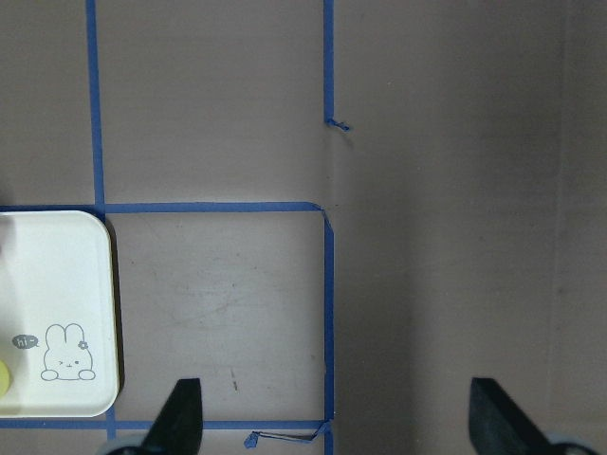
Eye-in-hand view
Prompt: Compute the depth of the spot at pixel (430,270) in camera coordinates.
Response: 464 millimetres

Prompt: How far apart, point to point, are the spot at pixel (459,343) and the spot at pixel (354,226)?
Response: 172 millimetres

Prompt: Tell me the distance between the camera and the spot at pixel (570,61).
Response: 443 millimetres

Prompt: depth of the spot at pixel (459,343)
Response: 473 millimetres

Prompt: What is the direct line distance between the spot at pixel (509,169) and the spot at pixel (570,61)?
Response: 124 millimetres

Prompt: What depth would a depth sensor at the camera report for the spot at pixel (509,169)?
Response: 454 millimetres

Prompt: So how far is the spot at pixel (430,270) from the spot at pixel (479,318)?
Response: 76 millimetres

